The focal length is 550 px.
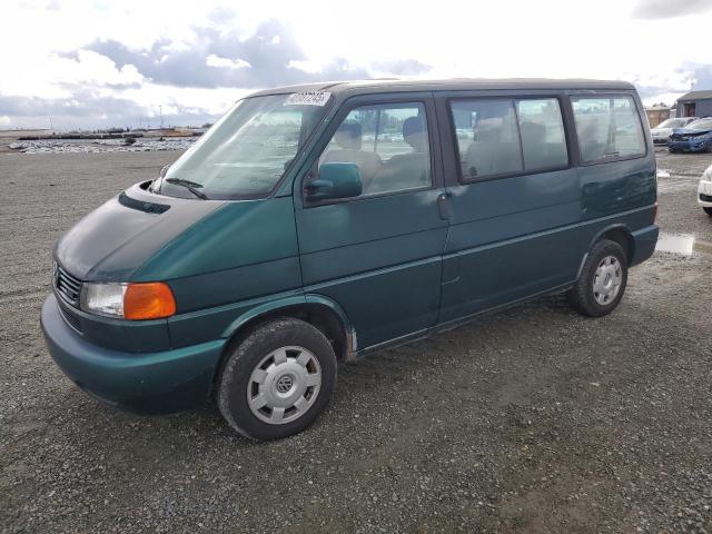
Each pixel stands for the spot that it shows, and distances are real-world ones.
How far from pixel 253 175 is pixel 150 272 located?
87cm

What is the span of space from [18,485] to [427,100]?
10.8 feet

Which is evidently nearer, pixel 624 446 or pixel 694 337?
pixel 624 446

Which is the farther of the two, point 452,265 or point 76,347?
point 452,265

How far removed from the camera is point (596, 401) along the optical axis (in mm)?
3646

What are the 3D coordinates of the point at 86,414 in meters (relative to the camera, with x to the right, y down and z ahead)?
(-1.78, 0.97, 3.61)

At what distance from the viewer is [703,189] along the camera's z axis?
9023mm

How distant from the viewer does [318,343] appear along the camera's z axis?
10.7 ft

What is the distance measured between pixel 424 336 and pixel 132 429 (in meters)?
2.01

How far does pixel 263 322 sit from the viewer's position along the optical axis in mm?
3146

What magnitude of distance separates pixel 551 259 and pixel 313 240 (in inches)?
88.4

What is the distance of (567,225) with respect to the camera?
176 inches

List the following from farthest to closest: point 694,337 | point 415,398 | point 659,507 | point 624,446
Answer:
point 694,337 → point 415,398 → point 624,446 → point 659,507

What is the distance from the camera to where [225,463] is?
310cm

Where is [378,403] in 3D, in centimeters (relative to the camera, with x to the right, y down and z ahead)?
(15, 92, 370)

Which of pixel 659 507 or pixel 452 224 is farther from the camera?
pixel 452 224

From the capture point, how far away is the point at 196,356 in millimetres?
2887

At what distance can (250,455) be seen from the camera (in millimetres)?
3168

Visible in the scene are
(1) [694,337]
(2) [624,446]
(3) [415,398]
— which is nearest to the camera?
(2) [624,446]

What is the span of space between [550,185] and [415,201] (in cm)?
137

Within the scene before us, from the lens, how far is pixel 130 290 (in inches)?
108

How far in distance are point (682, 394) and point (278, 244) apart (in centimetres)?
289

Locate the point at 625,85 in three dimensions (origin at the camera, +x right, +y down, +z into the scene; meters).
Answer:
(2.48, -1.67, 5.02)
